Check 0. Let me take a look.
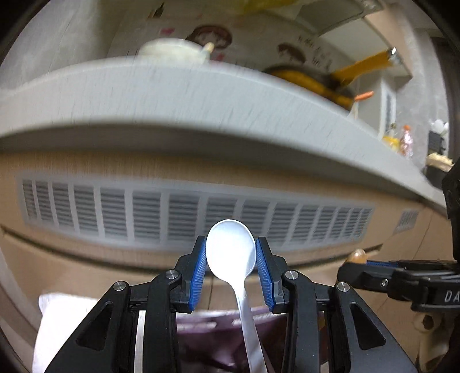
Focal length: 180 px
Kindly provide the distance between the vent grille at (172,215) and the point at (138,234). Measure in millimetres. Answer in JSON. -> {"result_mm": 45}
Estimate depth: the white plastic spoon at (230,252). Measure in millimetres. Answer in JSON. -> {"result_mm": 112}
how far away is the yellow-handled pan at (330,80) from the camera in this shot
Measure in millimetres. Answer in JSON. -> {"result_mm": 300}
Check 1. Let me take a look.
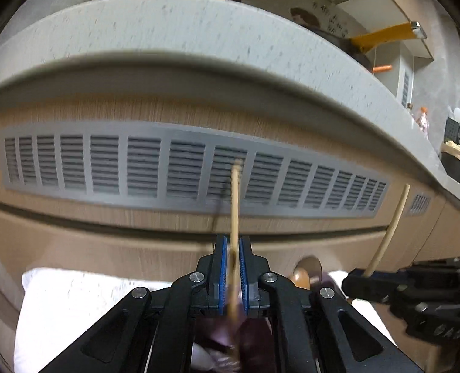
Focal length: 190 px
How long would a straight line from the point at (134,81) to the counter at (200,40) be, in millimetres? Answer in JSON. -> {"result_mm": 61}
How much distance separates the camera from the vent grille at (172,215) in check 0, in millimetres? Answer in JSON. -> {"result_mm": 169}
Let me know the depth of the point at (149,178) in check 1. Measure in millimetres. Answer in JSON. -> {"result_mm": 153}
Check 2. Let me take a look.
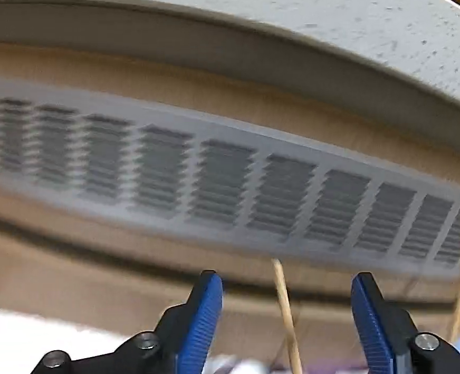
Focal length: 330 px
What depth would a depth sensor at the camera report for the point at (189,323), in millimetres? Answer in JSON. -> {"result_mm": 89}
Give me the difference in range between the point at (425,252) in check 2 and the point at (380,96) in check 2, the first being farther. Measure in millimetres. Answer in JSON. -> {"result_mm": 40}
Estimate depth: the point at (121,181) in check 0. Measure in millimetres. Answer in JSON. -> {"result_mm": 147}
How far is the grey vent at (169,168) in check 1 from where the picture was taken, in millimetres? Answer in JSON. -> {"result_mm": 154}
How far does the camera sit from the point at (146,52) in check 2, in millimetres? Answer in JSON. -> {"result_mm": 167}
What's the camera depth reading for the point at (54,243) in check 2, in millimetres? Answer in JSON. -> {"result_mm": 228}
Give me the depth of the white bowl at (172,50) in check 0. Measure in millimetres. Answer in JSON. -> {"result_mm": 164}
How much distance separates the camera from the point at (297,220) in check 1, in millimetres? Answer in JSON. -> {"result_mm": 214}
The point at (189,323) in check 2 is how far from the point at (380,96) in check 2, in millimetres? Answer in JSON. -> {"result_mm": 160}
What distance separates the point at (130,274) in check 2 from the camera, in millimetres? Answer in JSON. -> {"result_mm": 235}
